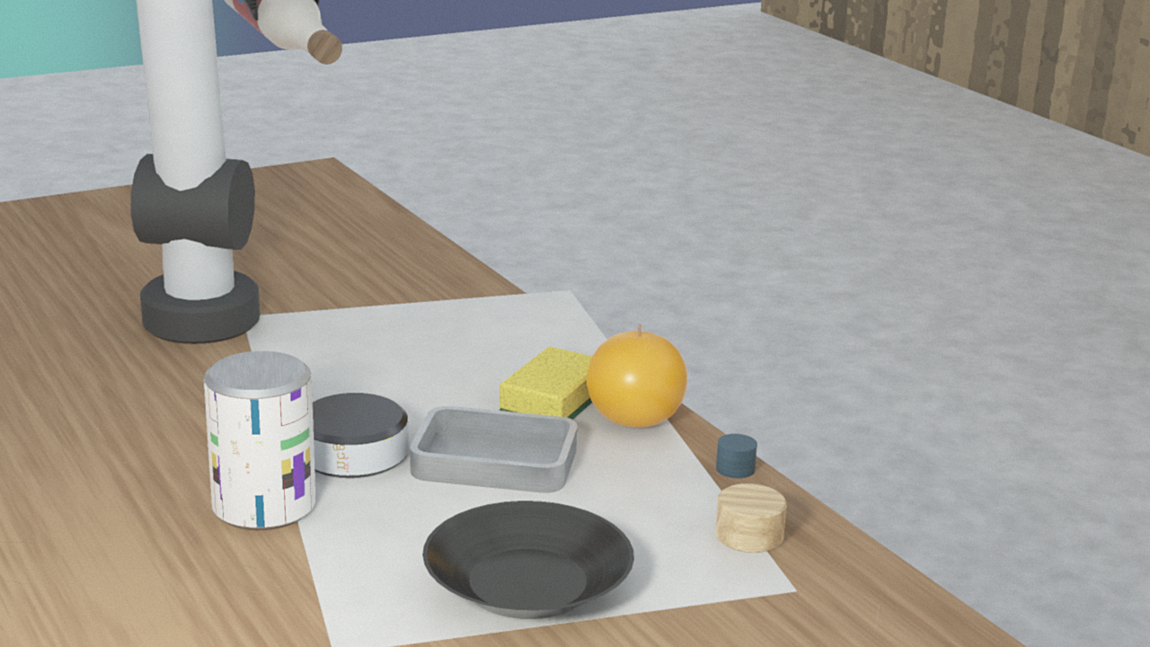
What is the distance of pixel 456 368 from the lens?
4.741ft

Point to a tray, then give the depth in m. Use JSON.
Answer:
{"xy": [494, 449], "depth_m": 1.301}

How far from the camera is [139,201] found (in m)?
1.440

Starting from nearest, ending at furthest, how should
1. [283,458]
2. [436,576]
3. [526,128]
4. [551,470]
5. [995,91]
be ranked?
[436,576] < [283,458] < [551,470] < [526,128] < [995,91]

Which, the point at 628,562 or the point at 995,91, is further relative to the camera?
the point at 995,91

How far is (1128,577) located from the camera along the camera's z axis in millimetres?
2770

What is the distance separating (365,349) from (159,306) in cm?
18.4

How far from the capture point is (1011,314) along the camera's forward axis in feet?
12.523

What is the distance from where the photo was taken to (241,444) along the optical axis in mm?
1152

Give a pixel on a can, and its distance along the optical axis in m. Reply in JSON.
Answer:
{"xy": [358, 435], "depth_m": 1.247}

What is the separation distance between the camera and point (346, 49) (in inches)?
232.38

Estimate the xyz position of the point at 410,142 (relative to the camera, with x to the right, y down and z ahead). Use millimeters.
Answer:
(-485, -532, 4903)

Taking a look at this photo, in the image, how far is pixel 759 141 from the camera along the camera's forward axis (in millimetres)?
5019

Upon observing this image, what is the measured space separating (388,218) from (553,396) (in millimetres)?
526

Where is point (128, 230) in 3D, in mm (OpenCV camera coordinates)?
(-466, -97, 1738)

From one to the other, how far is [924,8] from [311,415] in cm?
495.7

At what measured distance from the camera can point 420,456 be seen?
1.251 metres

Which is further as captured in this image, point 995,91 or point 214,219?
point 995,91

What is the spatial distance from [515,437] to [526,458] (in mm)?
38
